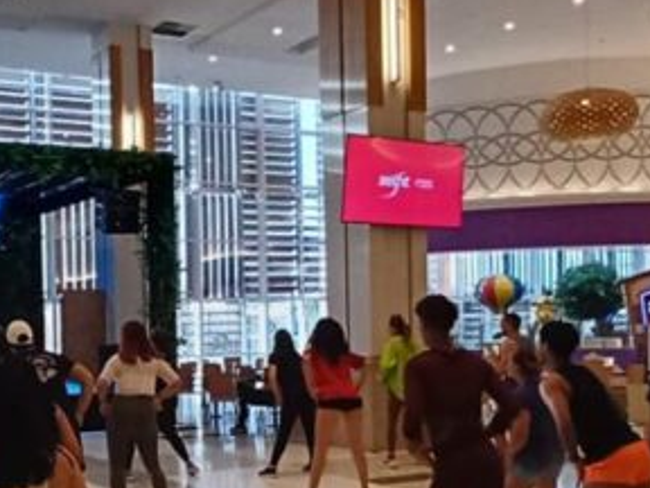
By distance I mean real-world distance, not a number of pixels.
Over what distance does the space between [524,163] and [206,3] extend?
25.0 ft

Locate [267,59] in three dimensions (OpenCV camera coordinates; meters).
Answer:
(-1.03, -3.10, 17.23)

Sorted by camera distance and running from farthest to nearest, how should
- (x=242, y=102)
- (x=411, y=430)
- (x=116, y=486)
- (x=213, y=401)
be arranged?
(x=242, y=102) > (x=213, y=401) > (x=116, y=486) > (x=411, y=430)

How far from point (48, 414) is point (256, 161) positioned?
17008 millimetres

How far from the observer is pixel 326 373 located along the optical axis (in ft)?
25.0

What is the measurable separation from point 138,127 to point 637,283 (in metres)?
8.03

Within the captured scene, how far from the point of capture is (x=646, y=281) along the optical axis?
53.5 feet

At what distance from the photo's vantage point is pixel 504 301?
18302mm

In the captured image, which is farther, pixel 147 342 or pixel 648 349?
pixel 648 349

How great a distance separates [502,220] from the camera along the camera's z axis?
19467 millimetres

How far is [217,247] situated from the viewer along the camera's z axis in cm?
1828

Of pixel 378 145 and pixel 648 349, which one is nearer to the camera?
pixel 378 145

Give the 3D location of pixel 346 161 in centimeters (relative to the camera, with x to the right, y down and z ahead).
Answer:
(18, -80, 1013)

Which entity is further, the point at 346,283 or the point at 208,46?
the point at 208,46

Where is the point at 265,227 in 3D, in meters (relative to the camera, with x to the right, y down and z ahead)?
(-1.17, -0.31, 18.86)

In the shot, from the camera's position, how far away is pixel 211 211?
1837cm

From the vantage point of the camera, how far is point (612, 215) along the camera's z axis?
19.3m

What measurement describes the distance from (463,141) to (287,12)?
19.3 feet

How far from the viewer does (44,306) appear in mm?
15793

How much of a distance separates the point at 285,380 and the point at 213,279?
9.31 meters

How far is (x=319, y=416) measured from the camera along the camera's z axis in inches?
299

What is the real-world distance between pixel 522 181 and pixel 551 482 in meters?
14.1

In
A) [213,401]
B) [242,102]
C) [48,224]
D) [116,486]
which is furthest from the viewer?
[242,102]
